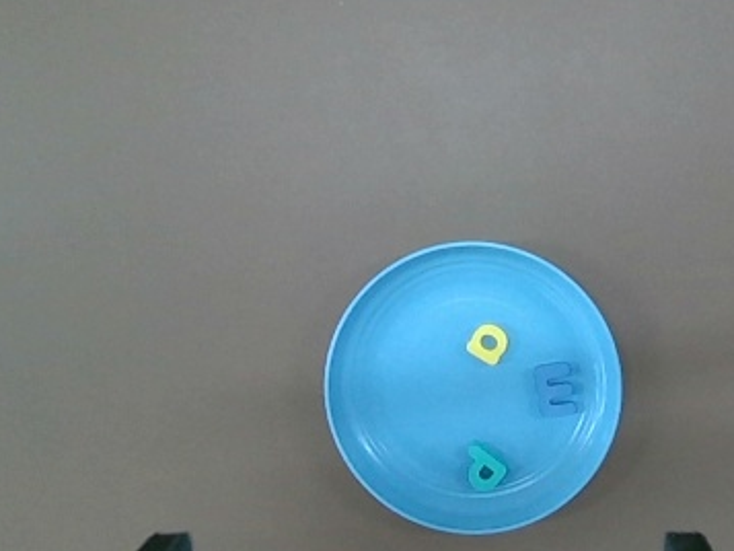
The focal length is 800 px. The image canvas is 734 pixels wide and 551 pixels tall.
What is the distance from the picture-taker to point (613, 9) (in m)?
0.511

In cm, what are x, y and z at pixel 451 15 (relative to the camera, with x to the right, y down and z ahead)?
(5.7, -17.6, 53.0)

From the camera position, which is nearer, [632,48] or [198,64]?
[632,48]

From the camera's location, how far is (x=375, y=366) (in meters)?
0.554

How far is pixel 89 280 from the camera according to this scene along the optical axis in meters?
0.590

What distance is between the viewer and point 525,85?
52.6 cm

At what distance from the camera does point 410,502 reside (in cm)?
54.7

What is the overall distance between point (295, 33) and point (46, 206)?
0.213 metres

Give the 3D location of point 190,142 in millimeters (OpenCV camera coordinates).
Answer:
(-120, -92, 569)

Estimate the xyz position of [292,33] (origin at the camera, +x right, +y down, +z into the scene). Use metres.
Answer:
(-0.049, -0.165, 0.549)

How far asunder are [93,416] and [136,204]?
0.154m

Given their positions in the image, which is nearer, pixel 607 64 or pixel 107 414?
pixel 607 64

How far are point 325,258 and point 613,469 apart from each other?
0.248m

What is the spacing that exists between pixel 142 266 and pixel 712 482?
1.394 feet

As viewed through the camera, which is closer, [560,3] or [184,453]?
[560,3]

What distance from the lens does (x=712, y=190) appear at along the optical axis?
511 mm

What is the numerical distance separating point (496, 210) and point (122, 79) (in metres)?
0.273

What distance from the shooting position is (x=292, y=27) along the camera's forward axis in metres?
0.549

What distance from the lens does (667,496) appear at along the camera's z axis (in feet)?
1.758

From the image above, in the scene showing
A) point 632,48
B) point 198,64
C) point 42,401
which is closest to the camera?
point 632,48

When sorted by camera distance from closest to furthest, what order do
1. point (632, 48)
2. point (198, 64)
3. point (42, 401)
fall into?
point (632, 48)
point (198, 64)
point (42, 401)

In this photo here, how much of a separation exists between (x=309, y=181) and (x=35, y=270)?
205 millimetres

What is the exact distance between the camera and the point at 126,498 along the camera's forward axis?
601mm
